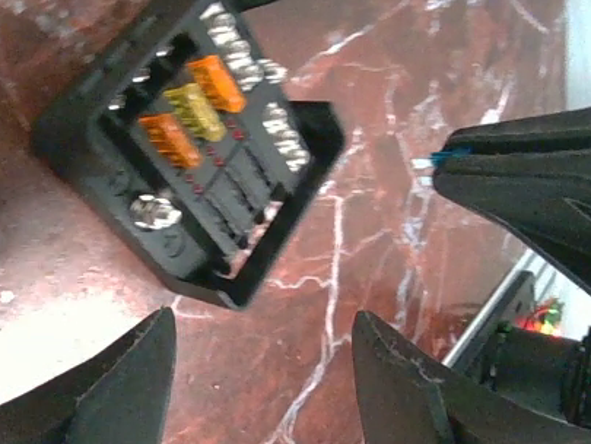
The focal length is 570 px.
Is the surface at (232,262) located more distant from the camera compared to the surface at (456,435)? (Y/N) Y
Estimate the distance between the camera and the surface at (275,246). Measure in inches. Roughly 8.1 inches
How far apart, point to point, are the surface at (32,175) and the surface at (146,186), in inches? Roughly 1.3 inches
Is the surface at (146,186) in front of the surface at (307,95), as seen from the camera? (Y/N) Y
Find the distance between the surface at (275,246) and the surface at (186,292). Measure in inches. Roughly 1.4 inches
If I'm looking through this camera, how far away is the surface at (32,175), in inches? Roughly 6.4 inches
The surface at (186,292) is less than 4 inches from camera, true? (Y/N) N
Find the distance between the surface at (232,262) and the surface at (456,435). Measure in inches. Roughly 5.7 inches
